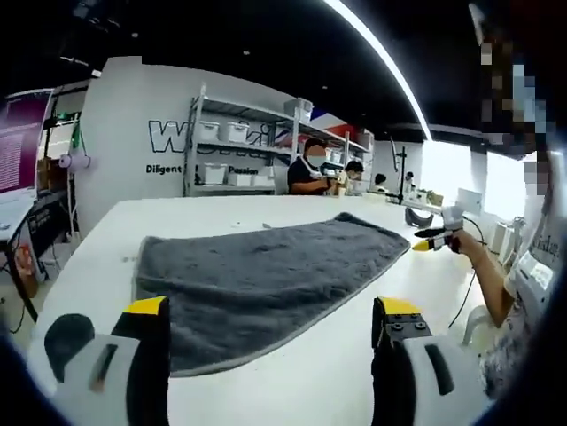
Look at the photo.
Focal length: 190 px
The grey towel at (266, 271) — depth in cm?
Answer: 29.9 cm
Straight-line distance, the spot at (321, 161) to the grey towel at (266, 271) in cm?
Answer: 167.3 cm
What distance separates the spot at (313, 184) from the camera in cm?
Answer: 163.7 cm
